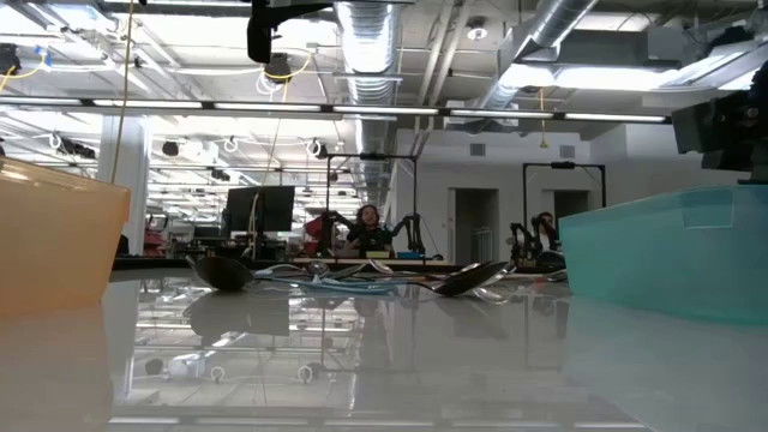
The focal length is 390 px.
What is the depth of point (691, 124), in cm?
25.5
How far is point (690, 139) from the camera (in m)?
0.261
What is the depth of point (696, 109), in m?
0.246
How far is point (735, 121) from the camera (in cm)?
22.5
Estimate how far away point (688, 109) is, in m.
0.255
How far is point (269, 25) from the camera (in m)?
0.470
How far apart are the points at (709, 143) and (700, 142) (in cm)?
0.7
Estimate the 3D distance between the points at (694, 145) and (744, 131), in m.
0.027
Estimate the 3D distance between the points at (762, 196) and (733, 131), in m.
0.076
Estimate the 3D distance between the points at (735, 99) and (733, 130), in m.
0.021
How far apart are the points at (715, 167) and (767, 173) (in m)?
0.046
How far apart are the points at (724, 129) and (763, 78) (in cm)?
3.2
